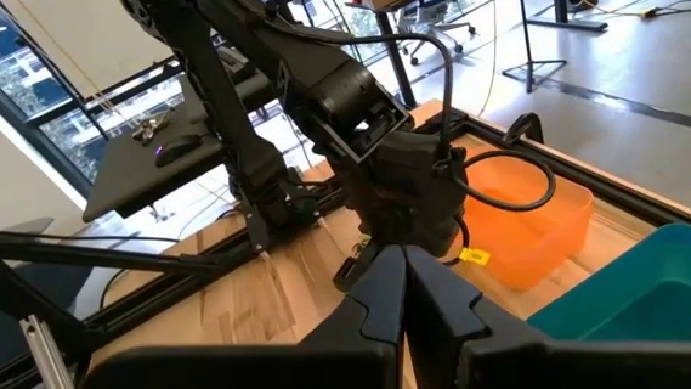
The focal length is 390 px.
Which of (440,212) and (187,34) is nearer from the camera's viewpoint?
(440,212)

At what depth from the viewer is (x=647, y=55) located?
7.357 feet

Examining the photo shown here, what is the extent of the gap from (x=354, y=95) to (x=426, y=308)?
0.292m

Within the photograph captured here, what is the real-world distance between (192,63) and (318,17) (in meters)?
3.315

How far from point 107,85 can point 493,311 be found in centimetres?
323.4

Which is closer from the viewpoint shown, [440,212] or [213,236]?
[440,212]

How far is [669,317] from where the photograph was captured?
0.339 meters

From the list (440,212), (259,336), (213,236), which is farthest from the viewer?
(213,236)

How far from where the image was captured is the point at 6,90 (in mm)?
3020

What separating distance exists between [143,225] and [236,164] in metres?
2.822

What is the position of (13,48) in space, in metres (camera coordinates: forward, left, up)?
(2.935, 2.355, 1.041)

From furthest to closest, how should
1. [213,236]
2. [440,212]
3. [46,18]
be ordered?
[46,18]
[213,236]
[440,212]

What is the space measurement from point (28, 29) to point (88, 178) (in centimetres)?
130.7

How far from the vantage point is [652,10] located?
2.612 metres

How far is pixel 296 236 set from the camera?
0.672 metres

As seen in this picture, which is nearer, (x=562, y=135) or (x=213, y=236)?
(x=213, y=236)

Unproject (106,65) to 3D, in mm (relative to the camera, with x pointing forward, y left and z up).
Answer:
(2700, 1586, 860)

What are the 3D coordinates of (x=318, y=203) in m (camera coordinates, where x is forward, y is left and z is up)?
(0.692, 0.045, -0.016)

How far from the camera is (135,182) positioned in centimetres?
99.7

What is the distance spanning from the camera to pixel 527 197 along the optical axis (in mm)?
516

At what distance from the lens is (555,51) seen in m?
2.743

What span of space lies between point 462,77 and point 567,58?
0.746 meters

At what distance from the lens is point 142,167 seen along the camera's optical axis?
1.063 metres
